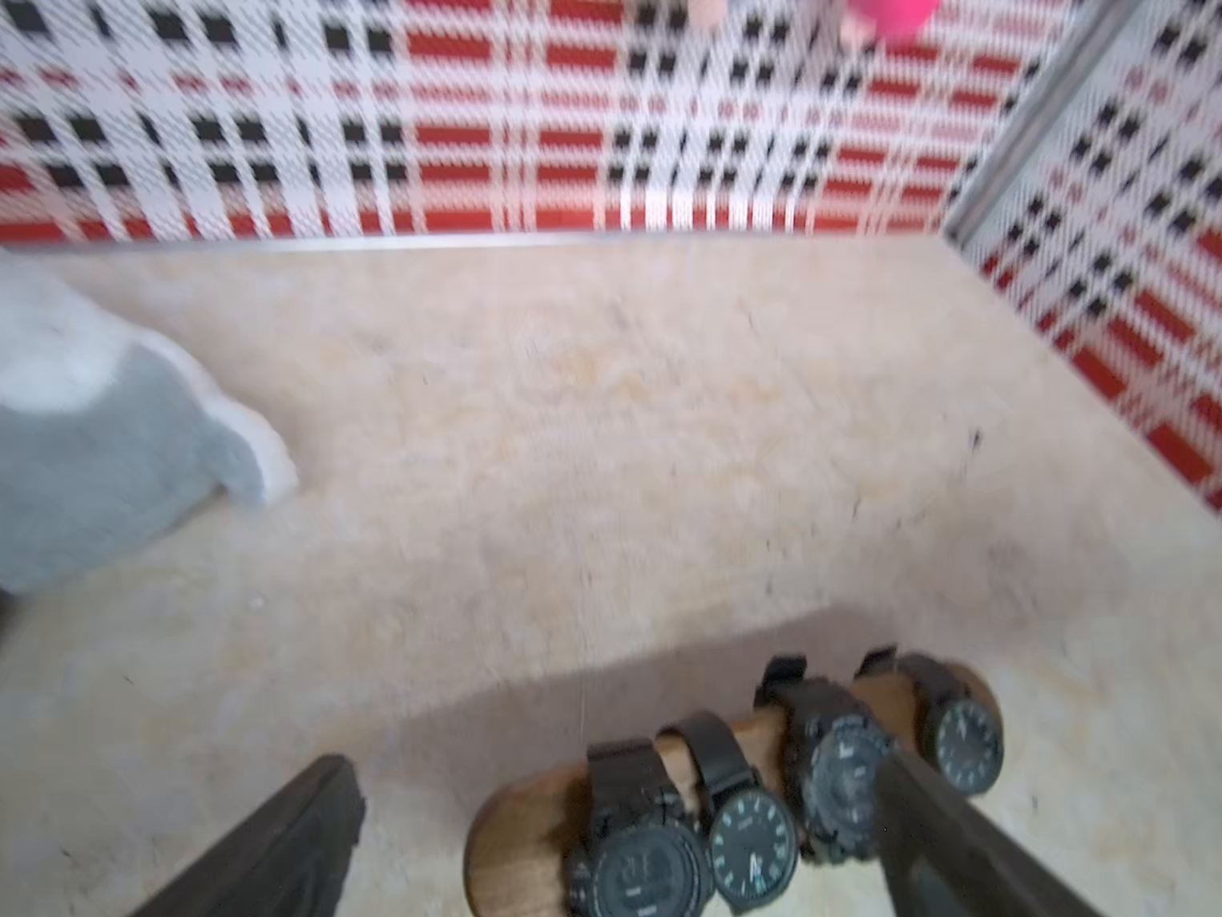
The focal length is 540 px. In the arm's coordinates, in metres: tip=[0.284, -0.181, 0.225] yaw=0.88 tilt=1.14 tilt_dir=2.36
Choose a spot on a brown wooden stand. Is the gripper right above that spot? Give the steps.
Brown wooden stand: pixel (530, 823)
Where the gripper would land: (545, 854)
Offset right in the image ~ -0.006 m
Offset up in the image ~ 0.009 m
Image right, in the arm's axes = (cos(yaw), sin(yaw)) = (cos(0.88), sin(0.88)) = (0.637, 0.771)
Image up, in the arm's axes = (-sin(yaw), cos(yaw)) = (-0.771, 0.637)
Move = offset right * image right + offset up * image up = -0.006 * (0.637, 0.771) + 0.009 * (-0.771, 0.637) = (-0.011, 0.001) m
Target = tip + move = (0.284, -0.181) + (-0.011, 0.001) = (0.273, -0.180) m
Length of the move = sqrt((-0.011)**2 + 0.001**2) = 0.011 m
Lined up (within 0.02 m)? 0.011 < 0.02, so yes
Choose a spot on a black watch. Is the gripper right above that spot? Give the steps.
Black watch: pixel (637, 873)
Where the gripper would land: (545, 854)
Offset right in the image ~ 0.031 m
Offset up in the image ~ -0.006 m
Image right, in the arm's axes = (cos(yaw), sin(yaw)) = (cos(0.88), sin(0.88)) = (0.637, 0.771)
Image up, in the arm's axes = (-sin(yaw), cos(yaw)) = (-0.771, 0.637)
Move = offset right * image right + offset up * image up = 0.031 * (0.637, 0.771) + (-0.006) * (-0.771, 0.637) = (0.024, 0.020) m
Target = tip + move = (0.284, -0.181) + (0.024, 0.020) = (0.308, -0.161) m
Length of the move = sqrt(0.024**2 + 0.020**2) = 0.031 m
Lined up (within 0.02 m)? 0.031 >= 0.02, so no
